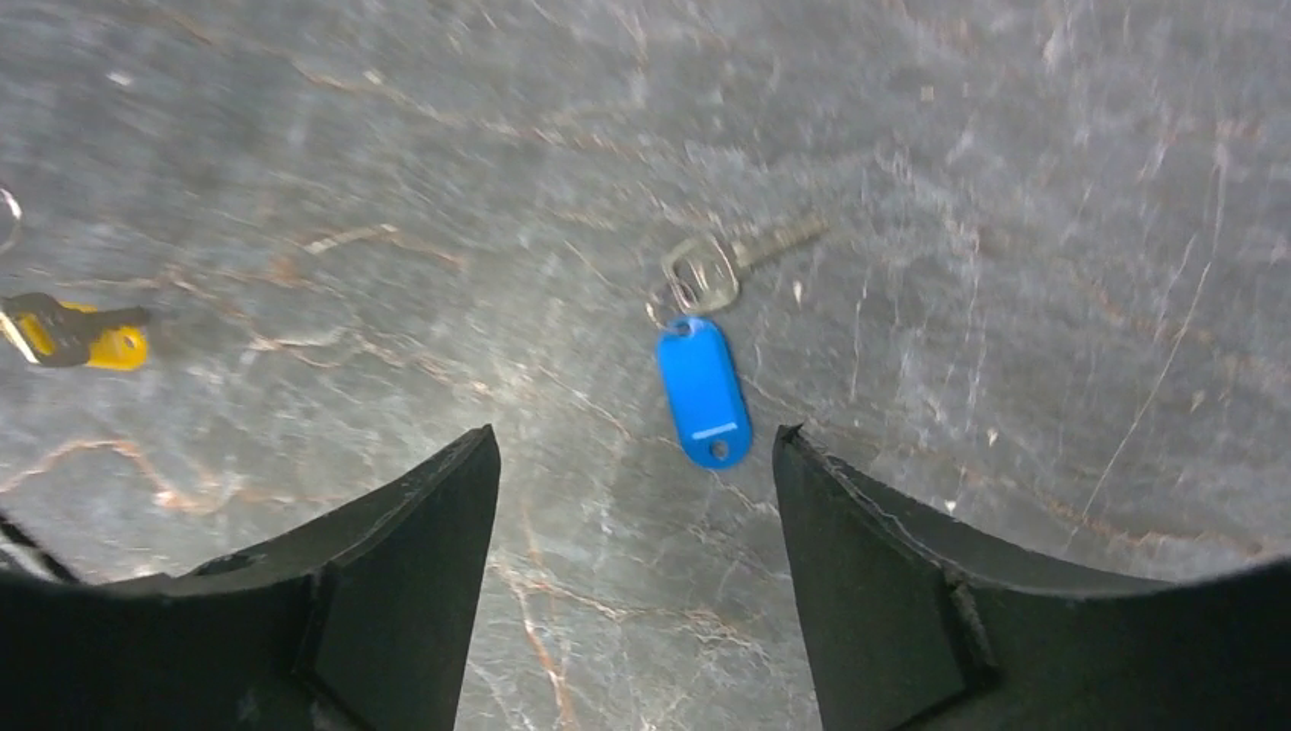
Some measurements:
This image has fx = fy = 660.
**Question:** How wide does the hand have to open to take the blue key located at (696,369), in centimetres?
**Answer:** 2.2 centimetres

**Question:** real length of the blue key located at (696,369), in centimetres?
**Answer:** 4.9 centimetres

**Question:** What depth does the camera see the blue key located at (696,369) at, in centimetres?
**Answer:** 20.7 centimetres

